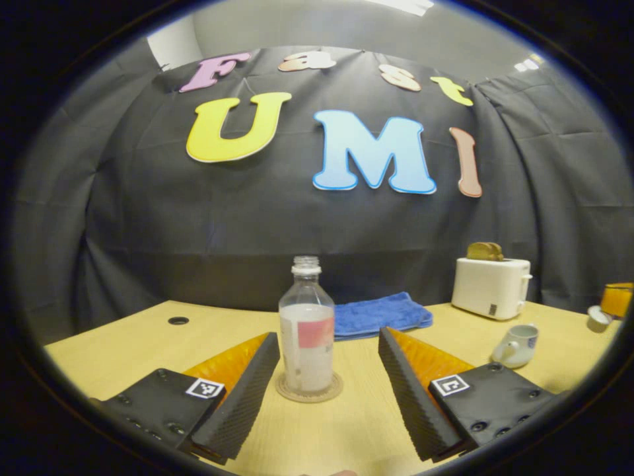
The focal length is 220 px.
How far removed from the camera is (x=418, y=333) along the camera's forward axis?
15.05 inches

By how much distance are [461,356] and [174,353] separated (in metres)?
0.52

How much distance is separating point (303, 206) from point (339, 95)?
48.5 centimetres

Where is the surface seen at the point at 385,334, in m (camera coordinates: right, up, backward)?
(0.044, -0.071, -0.118)

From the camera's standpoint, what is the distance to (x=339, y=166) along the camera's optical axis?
0.55m

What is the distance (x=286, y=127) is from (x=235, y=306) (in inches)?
24.59

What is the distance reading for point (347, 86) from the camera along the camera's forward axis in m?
0.58

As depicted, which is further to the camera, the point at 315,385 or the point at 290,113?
the point at 290,113

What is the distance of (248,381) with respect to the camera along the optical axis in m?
0.07

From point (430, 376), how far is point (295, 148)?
62.3cm

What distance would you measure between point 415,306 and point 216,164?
71.2 centimetres

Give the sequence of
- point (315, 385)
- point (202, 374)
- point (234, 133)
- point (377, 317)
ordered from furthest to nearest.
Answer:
point (234, 133) > point (377, 317) > point (315, 385) > point (202, 374)

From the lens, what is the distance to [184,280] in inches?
21.31

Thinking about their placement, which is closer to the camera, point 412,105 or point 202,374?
point 202,374

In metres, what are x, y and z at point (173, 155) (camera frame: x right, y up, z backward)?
(-0.476, 0.309, -0.530)

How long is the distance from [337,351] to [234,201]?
1.599 feet

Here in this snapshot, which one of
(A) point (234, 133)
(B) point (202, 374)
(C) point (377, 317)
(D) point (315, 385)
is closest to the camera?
(B) point (202, 374)

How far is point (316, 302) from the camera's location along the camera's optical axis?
208mm

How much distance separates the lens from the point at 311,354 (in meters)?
0.20

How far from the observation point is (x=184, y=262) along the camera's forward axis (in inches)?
21.10

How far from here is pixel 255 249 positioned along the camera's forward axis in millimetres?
544

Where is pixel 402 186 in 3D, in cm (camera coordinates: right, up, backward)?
(24.8, 17.3, -56.3)

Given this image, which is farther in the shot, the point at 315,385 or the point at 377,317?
the point at 377,317
